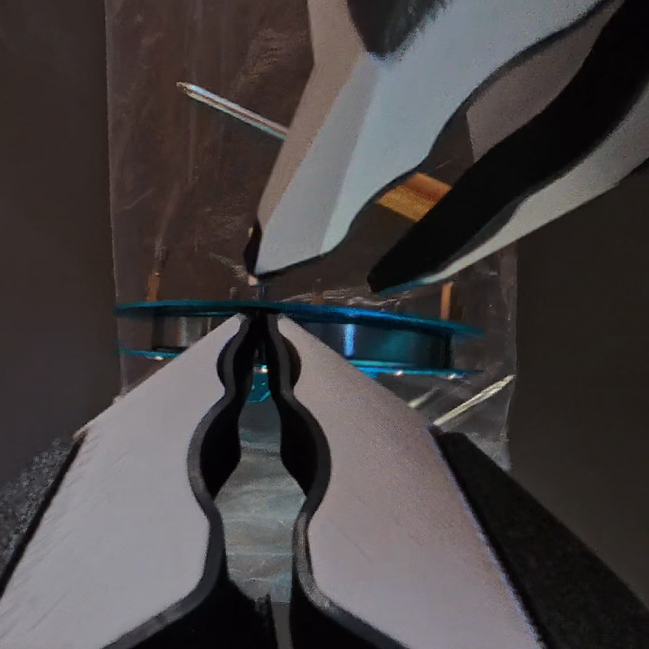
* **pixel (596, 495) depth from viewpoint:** 25.3 cm.
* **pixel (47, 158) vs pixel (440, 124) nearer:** Pixel (440, 124).
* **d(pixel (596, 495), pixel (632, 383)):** 4.8 cm.
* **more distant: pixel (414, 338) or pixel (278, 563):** Pixel (278, 563).
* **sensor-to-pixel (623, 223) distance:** 26.1 cm.
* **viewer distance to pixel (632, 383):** 25.6 cm.
